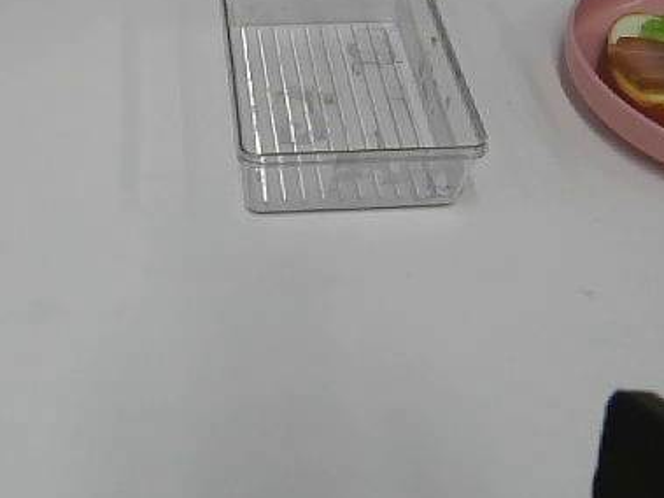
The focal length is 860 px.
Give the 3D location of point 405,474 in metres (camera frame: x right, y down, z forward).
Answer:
(0.032, 0.099, 0.389)

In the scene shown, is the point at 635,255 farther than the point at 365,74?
No

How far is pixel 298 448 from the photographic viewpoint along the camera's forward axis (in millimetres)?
391

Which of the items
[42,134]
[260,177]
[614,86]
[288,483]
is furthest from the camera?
[614,86]

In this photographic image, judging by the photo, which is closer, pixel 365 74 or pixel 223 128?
pixel 223 128

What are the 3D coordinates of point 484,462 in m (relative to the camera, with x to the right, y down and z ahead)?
(0.067, 0.095, 0.398)

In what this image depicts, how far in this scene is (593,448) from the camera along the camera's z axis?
0.41m

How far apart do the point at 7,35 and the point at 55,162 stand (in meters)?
0.13

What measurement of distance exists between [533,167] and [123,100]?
0.25 metres

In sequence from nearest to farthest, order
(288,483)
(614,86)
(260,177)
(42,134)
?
(288,483) → (260,177) → (42,134) → (614,86)

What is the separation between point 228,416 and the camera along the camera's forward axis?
397mm

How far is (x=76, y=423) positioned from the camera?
1.266 feet

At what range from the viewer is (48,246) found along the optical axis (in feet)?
1.47

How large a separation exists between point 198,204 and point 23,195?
3.85 inches

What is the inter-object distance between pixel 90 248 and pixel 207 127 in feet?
0.37

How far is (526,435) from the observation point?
409 mm

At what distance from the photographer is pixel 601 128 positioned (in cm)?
55.1

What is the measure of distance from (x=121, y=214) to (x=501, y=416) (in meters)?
0.22

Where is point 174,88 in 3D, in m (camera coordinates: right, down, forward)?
(-0.100, -0.102, 0.538)

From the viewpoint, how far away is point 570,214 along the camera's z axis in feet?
1.65

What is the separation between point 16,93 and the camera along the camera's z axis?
0.52 m

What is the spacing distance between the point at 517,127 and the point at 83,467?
328mm

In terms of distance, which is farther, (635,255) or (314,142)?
(314,142)
